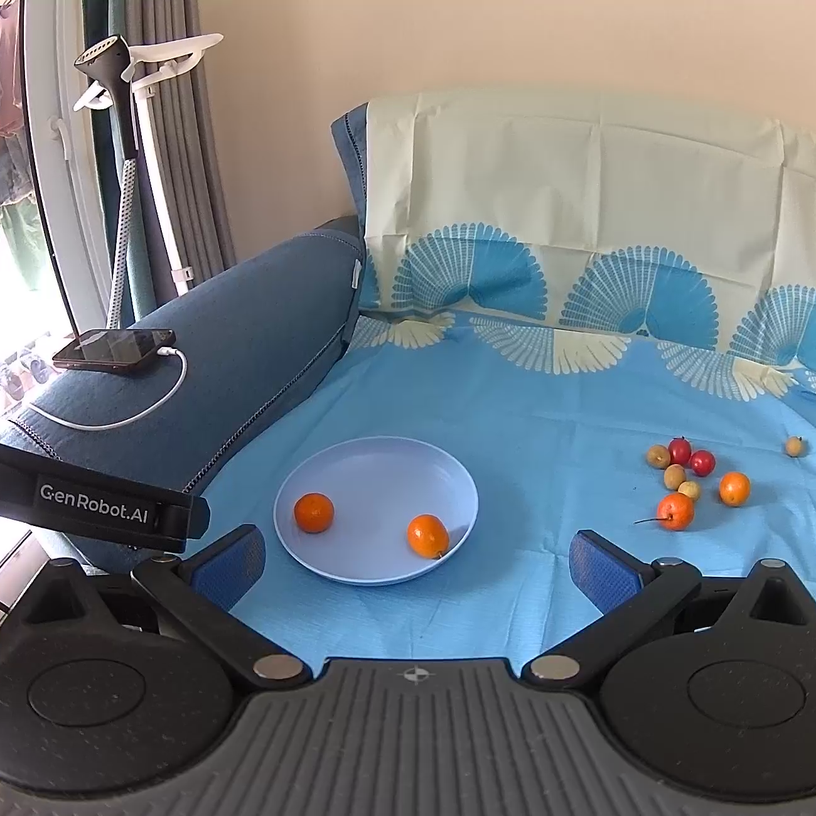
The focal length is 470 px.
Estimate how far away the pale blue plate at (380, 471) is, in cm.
45.9
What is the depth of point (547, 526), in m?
0.446
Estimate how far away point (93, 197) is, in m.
0.847
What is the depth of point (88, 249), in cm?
92.9
